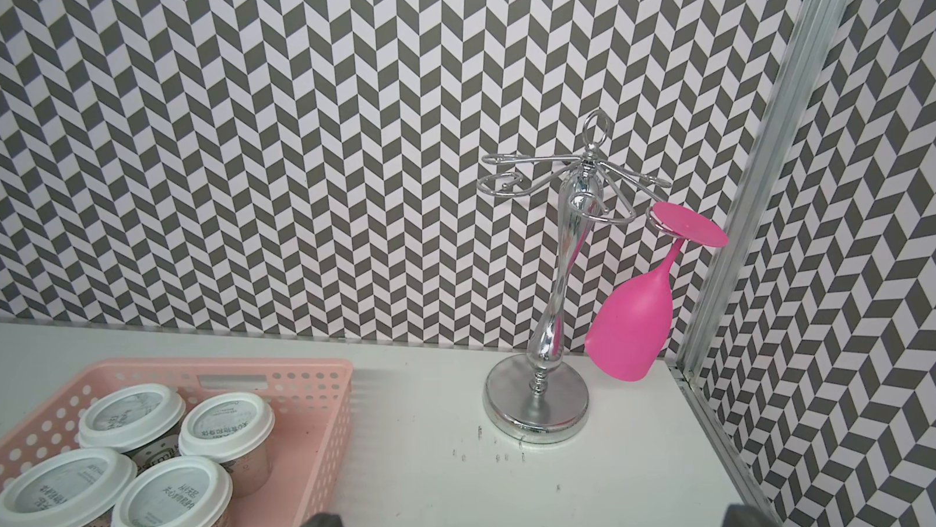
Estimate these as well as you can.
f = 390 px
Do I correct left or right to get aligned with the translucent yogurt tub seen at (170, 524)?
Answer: Left.
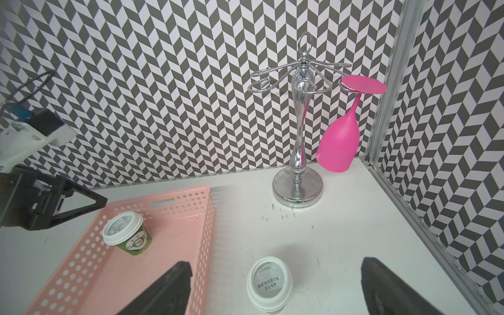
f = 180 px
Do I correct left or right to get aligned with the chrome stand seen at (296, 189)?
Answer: Right.
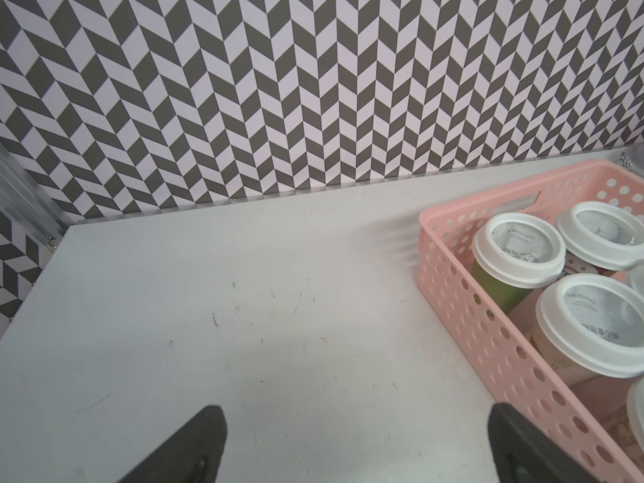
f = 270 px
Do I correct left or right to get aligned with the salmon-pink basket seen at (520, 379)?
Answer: Right.
